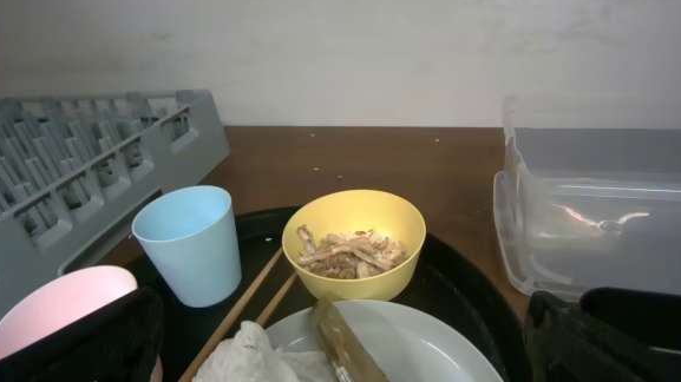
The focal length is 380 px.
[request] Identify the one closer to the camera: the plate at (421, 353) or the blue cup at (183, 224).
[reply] the plate
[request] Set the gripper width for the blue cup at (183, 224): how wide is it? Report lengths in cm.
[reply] roughly 7 cm
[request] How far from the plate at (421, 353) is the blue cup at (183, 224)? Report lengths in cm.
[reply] roughly 22 cm
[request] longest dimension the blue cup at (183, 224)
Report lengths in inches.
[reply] roughly 4 in
